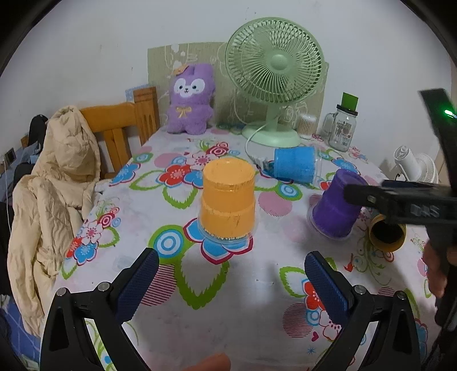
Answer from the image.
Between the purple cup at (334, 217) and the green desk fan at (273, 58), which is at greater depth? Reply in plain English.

The green desk fan, by depth.

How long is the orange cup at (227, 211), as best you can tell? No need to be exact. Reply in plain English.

91 mm end to end.

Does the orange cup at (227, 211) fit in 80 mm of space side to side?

yes

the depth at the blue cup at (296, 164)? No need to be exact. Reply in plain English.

271 mm from the camera.

